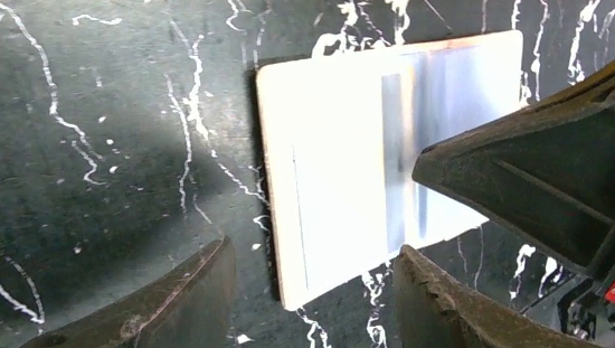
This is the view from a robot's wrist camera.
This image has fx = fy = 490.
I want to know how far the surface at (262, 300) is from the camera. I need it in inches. I'd estimate 8.2 in.
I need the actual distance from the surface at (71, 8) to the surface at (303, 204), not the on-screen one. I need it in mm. Best guess: 107 mm.
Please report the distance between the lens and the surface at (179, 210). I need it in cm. Somewhere near 17.7 cm.
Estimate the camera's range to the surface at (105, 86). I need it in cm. Close to 15.4 cm.
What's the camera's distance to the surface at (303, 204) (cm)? Estimated at 20.1 cm.
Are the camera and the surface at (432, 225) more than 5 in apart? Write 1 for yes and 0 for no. 1
